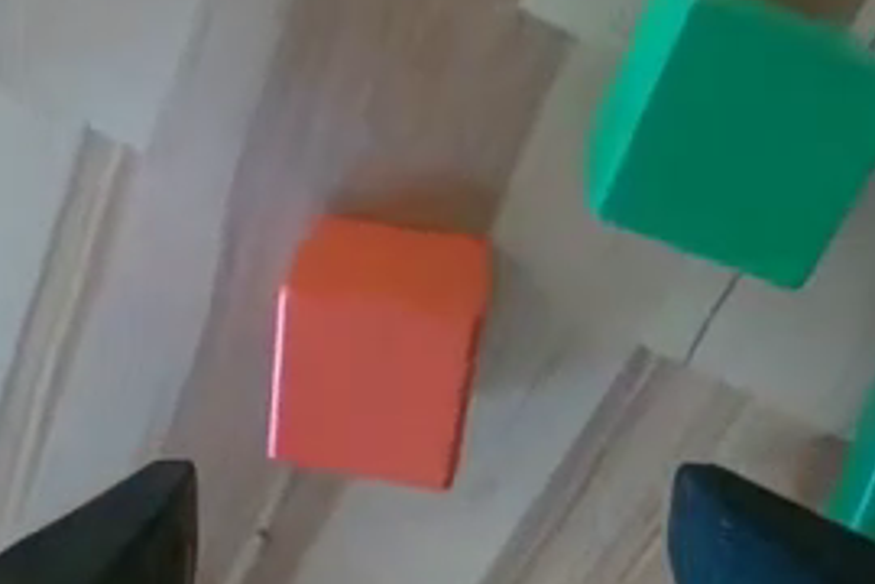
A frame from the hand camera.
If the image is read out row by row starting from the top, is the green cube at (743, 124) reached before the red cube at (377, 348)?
yes

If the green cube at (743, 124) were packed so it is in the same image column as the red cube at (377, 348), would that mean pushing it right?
no

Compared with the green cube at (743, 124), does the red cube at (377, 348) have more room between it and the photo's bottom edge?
no

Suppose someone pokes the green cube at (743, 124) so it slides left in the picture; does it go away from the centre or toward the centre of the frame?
toward the centre

